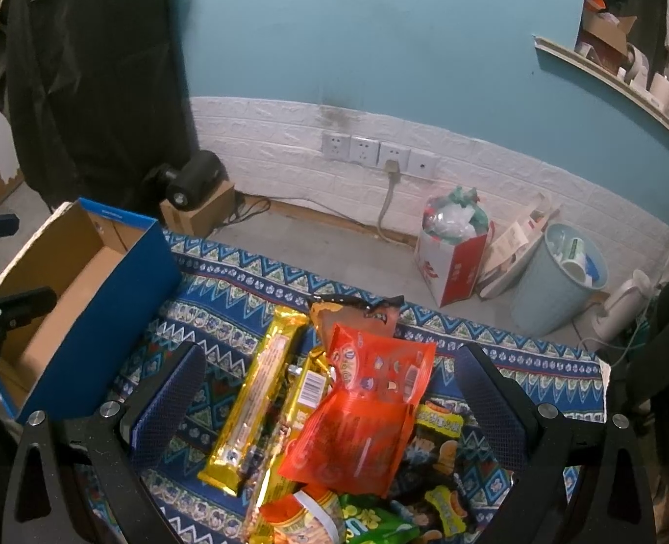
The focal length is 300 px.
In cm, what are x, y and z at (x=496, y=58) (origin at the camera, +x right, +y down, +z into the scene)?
(38.1, -49.2, 49.7)

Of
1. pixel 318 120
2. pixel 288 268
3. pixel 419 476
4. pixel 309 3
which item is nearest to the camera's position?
pixel 419 476

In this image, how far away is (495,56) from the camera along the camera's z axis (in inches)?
19.47

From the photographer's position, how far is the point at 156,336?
0.338m

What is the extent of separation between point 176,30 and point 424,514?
1.239 metres

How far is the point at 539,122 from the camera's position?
565 mm

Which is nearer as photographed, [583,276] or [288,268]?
[288,268]

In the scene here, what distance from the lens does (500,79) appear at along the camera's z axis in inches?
20.94

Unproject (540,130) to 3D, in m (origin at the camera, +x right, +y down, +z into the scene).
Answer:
(0.529, -0.354, 0.576)

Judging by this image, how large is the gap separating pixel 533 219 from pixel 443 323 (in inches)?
22.35

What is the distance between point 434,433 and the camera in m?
0.257

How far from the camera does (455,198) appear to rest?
722 mm

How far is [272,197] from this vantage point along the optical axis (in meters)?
1.065

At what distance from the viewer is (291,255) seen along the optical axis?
951 millimetres

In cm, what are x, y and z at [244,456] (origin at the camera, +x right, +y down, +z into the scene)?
(-8.6, 18.0, 24.5)

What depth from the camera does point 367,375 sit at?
23.1 cm

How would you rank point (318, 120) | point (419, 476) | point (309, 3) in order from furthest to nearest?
point (318, 120) > point (309, 3) > point (419, 476)

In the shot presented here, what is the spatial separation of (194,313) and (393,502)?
0.316 metres

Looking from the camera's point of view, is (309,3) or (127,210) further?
(127,210)

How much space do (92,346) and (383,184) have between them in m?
0.826

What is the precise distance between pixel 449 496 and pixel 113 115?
1.047m

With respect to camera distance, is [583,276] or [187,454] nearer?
[187,454]

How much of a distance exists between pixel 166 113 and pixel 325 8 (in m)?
0.594
